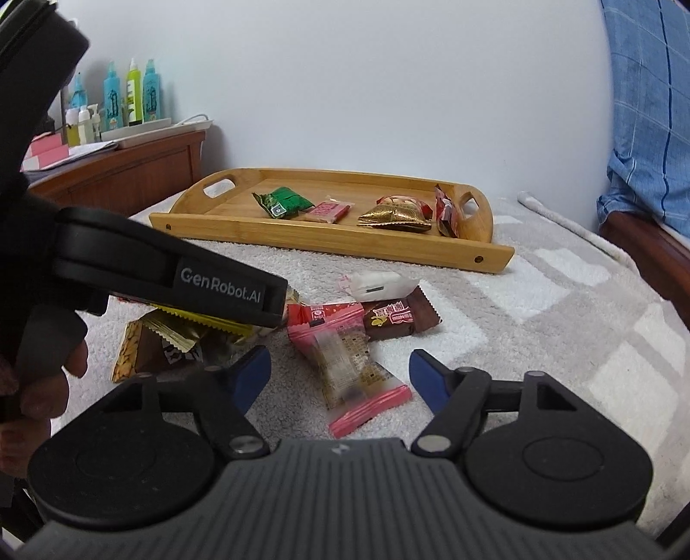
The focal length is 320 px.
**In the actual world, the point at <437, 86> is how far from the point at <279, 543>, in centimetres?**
Roughly 71.4 cm.

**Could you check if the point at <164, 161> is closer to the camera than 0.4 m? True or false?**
False.

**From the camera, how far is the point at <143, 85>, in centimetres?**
61.2 cm.

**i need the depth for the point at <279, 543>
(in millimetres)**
The depth is 33 mm.

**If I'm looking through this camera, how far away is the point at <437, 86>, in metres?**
Roughly 0.565 m from the viewpoint.

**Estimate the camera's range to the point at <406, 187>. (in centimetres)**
I'd say 48.6 cm.

